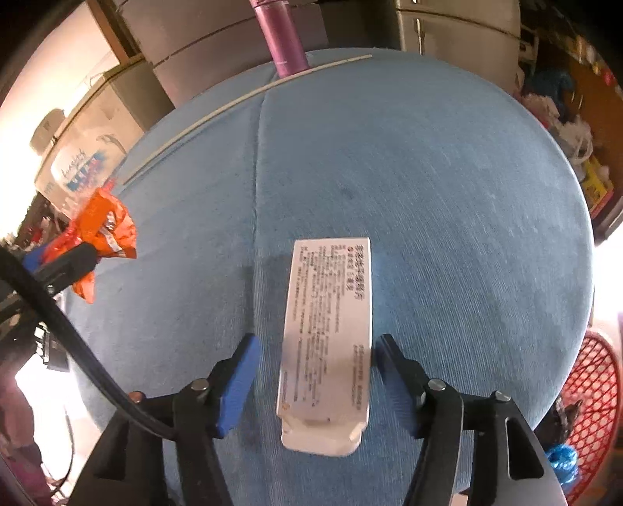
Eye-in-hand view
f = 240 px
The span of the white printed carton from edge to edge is 4.3 centimeters.
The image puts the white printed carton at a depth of 10.9 centimeters.
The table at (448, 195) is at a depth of 14.9 centimeters.
